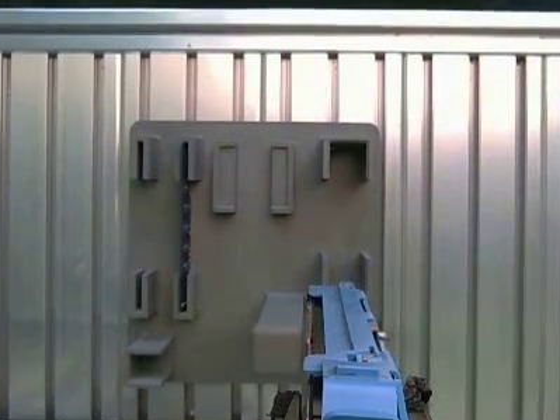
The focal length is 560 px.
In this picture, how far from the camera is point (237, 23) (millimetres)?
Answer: 461 millimetres
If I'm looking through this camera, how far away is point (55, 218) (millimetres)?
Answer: 480 millimetres
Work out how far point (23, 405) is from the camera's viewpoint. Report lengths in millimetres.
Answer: 490 millimetres
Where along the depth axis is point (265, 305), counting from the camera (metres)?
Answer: 0.419 metres
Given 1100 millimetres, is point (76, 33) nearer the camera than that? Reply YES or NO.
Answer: YES
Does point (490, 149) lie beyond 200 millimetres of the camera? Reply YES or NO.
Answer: YES
